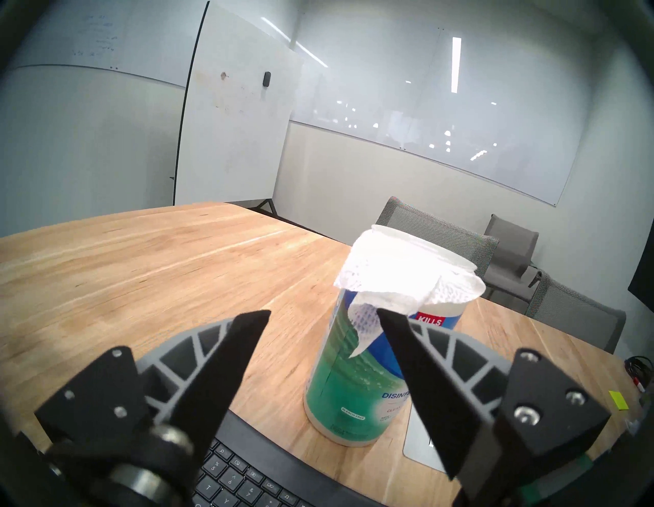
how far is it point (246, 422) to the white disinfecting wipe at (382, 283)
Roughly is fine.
About 21 centimetres, straight-line.
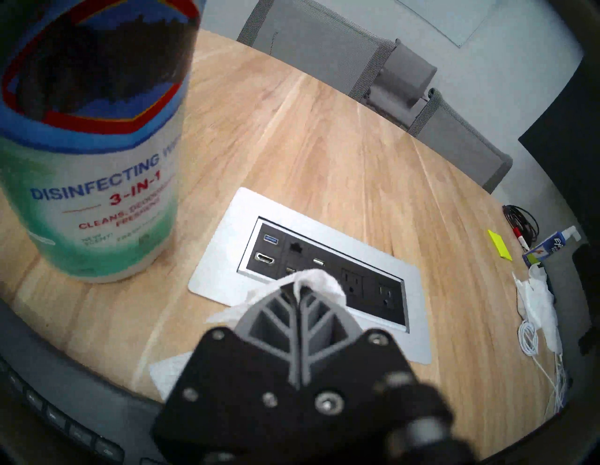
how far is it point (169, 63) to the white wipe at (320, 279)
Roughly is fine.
About 11 centimetres, straight-line.
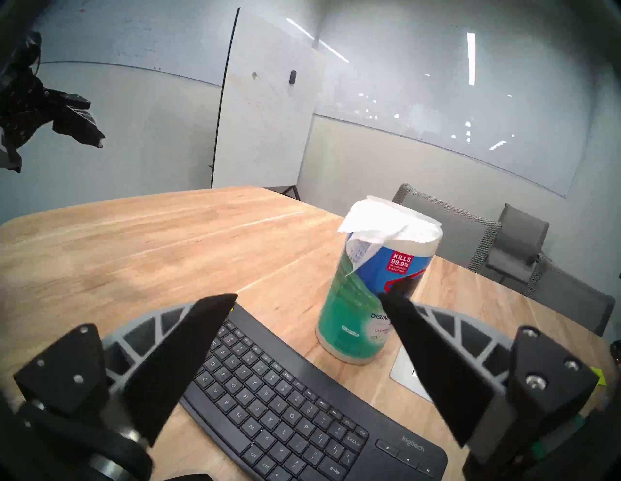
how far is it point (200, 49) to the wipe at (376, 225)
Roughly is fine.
About 213 centimetres, straight-line.
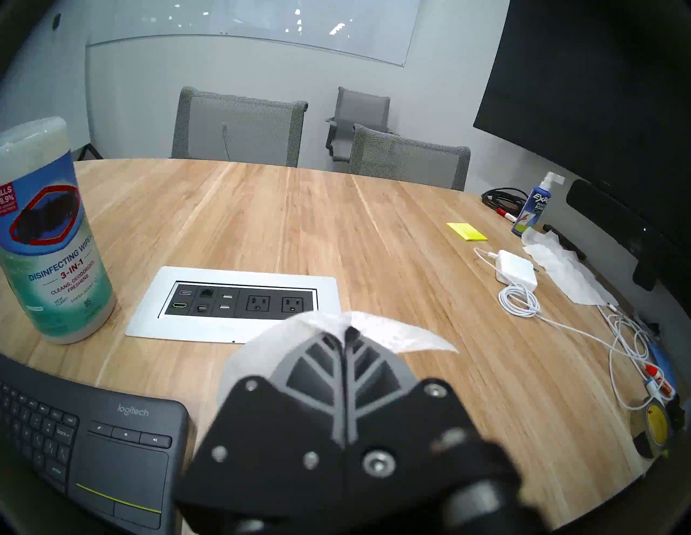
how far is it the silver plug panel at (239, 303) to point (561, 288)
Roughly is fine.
About 62 centimetres, straight-line.
